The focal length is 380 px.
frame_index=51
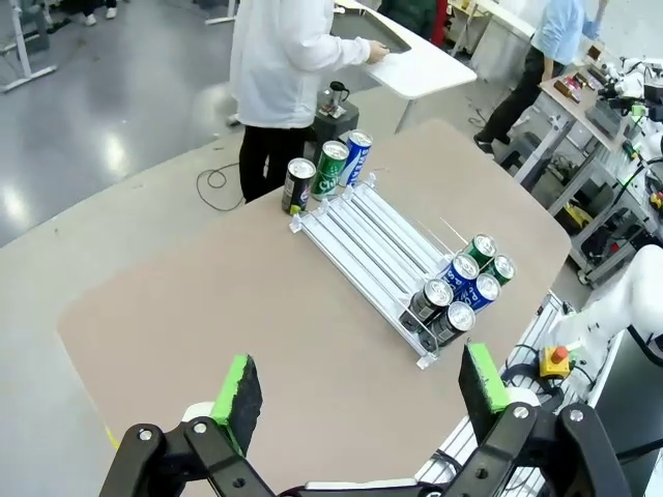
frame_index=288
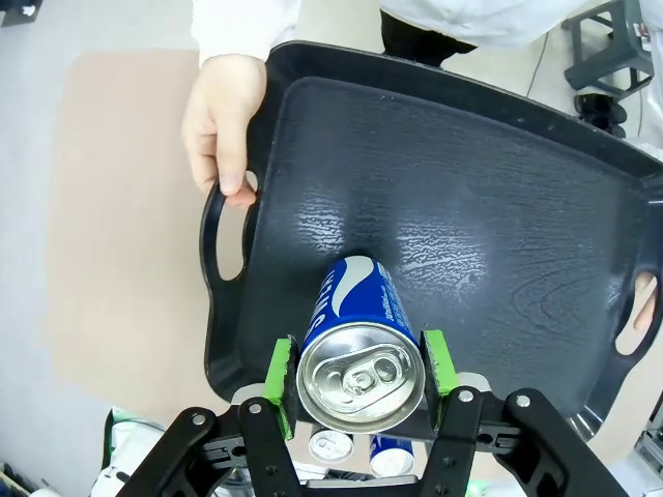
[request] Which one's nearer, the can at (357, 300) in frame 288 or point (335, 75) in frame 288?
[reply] the can at (357, 300) in frame 288
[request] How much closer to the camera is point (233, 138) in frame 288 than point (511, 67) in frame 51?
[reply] 3.24 m
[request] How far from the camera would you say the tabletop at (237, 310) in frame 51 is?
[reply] approximately 0.62 m
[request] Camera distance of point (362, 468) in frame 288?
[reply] approximately 0.54 m
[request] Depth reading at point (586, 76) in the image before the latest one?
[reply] approximately 2.08 m
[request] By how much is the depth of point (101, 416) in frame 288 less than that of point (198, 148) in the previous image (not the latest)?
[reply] 0.40 m
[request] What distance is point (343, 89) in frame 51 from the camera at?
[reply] approximately 1.74 m
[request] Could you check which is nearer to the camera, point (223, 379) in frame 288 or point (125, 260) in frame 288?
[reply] point (223, 379) in frame 288
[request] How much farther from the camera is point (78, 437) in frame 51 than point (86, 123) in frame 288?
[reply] 0.62 m
